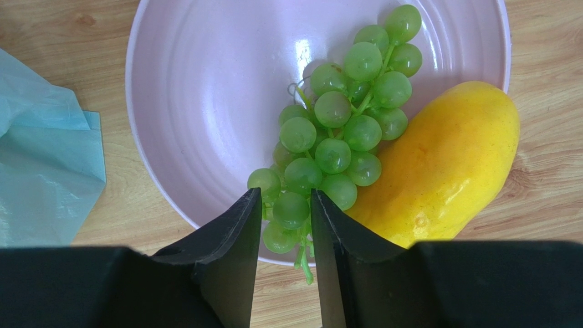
Query: From the camera, how far is the grapes at (335, 130) (centimeters)? Digits only.
Result: 15.4
Query: From the camera's point of view, is point (242, 268) or the pink plate at (205, 102) farther away?
Result: pink plate at (205, 102)
Query: Point (136, 131) and point (544, 157): which of them is farther from the lens?
Result: point (544, 157)
Query: point (117, 23) vs point (187, 240), which is further away
Result: point (117, 23)
Query: How far is point (363, 117) from me, looking through this camera (centimeters)? Digits only.
Result: 14.6
Query: What's the distance from my viewpoint to point (27, 221) (centimeters)? Digits only.
Result: 15.6
